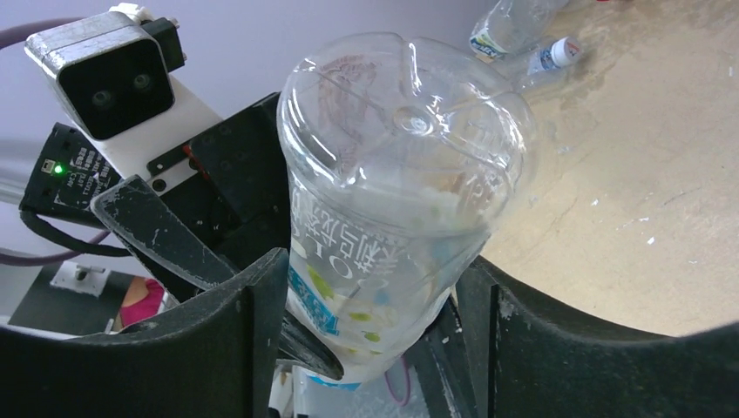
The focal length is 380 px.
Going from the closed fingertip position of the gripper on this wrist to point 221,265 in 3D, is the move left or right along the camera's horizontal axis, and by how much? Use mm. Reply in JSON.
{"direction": "left", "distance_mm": 64}

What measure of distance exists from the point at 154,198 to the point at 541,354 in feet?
0.52

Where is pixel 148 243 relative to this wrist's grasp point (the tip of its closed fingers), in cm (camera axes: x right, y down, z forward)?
(-9.3, -0.4, 0.5)

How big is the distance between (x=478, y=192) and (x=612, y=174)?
14.03 inches

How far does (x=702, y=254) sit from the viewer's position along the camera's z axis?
29.5 centimetres

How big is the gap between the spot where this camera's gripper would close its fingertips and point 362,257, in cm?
4.0

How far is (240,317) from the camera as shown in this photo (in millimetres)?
90

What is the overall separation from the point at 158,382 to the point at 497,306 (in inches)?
2.94

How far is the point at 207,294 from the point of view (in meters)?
0.10

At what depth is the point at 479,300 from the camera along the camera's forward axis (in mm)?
111

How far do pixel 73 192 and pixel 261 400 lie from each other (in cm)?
18.6

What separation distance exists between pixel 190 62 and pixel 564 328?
0.74 meters

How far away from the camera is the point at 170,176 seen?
0.603 ft

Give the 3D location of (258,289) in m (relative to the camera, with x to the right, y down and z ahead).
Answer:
(-0.032, 0.021, 0.103)

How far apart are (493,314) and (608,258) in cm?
32.9

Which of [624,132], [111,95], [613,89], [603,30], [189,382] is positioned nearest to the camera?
[189,382]

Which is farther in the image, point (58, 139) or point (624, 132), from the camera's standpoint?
point (624, 132)

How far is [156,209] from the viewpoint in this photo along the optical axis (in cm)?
15.9

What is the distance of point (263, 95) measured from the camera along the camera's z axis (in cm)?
70.2

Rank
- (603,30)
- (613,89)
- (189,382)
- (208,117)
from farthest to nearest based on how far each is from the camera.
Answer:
(603,30) → (613,89) → (208,117) → (189,382)

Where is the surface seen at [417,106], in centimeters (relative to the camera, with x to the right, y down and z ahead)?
(1.2, -3.2, 11.1)

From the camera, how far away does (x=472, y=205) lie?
0.10 m

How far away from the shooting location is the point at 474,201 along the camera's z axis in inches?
4.03

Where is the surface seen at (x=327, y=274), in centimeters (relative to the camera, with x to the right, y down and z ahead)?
(-1.6, 1.9, 12.0)

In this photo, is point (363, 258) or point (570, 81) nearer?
point (363, 258)

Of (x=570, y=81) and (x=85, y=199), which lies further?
(x=570, y=81)

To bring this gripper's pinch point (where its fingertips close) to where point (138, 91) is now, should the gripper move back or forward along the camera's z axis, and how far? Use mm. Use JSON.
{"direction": "forward", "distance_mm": 22}
